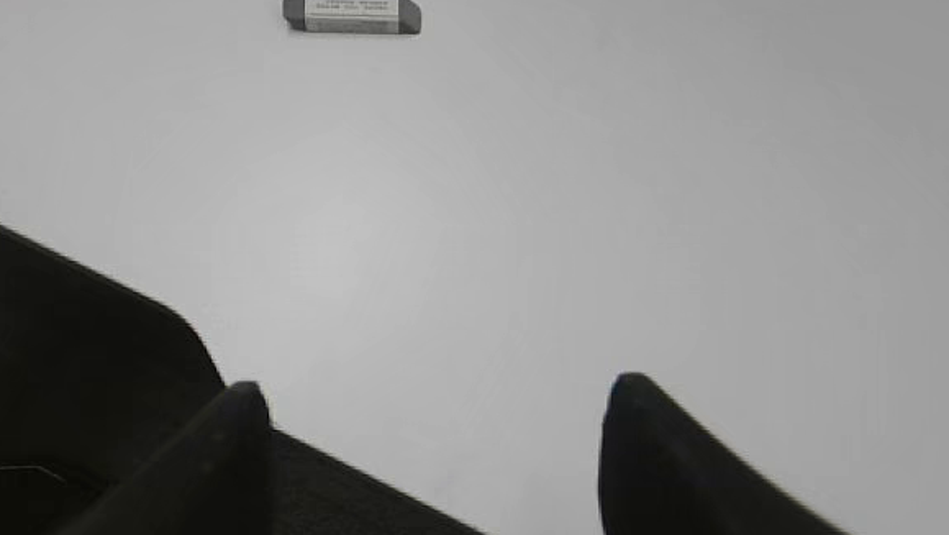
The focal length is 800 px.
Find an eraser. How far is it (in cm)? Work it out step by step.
Position in the image: (353, 12)
Edge pixels: (282, 12), (420, 15)
Apparent span = sqrt((420 - 282)^2 + (15 - 12)^2) = 138 px
True span: about 6.4 cm
Depth = focal length * true span / apparent span = 800 * 6.4 / 138 = 37.1 cm
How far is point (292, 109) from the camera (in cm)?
36.6
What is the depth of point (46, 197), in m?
0.343
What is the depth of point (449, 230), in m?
0.348
